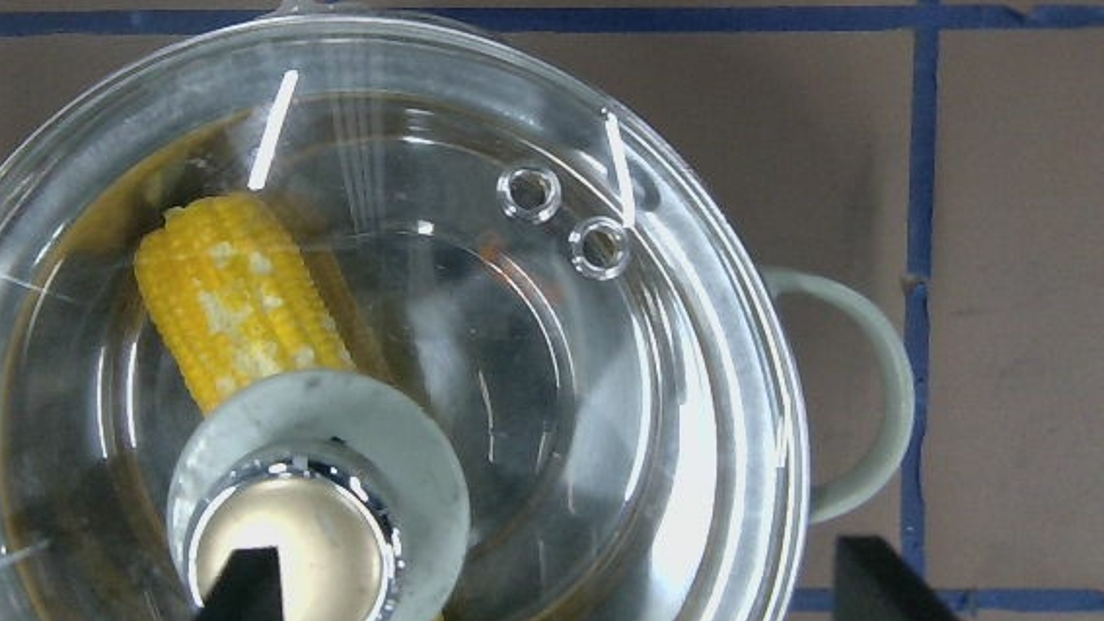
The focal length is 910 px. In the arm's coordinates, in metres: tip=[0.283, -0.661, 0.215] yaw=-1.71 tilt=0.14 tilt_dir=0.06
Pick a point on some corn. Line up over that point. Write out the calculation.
Corn: at (232, 296)
Going straight down, the gripper lands at: (533, 401)
Error right in the image ≈ -0.093 m
Error up in the image ≈ 0.044 m
Image right, in the arm's axes = (cos(yaw), sin(yaw)) = (cos(-1.71), sin(-1.71)) = (-0.139, -0.990)
Image up, in the arm's axes = (-sin(yaw), cos(yaw)) = (0.990, -0.139)
Move = error right × image right + error up × image up = -0.093 × (-0.139, -0.990) + 0.044 × (0.990, -0.139) = (0.056, 0.086) m
Goal = tip + move = (0.283, -0.661) + (0.056, 0.086) = (0.339, -0.575) m
Length of the move = √(0.056² + 0.086²) = 0.103 m
Lined up before moving (within 0.02 m)? 0.103 ≥ 0.02, so no
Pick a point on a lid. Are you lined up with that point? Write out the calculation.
Lid: at (522, 267)
Going straight down, the gripper lands at: (533, 401)
Error right in the image ≈ -0.003 m
Error up in the image ≈ 0.050 m
Image right, in the arm's axes = (cos(yaw), sin(yaw)) = (cos(-1.71), sin(-1.71)) = (-0.139, -0.990)
Image up, in the arm's axes = (-sin(yaw), cos(yaw)) = (0.990, -0.139)
Move = error right × image right + error up × image up = -0.003 × (-0.139, -0.990) + 0.050 × (0.990, -0.139) = (0.050, -0.004) m
Goal = tip + move = (0.283, -0.661) + (0.050, -0.004) = (0.333, -0.665) m
Length of the move = √(0.050² + (-0.004)²) = 0.050 m
Lined up (within 0.02 m)? 0.050 ≥ 0.02, so no
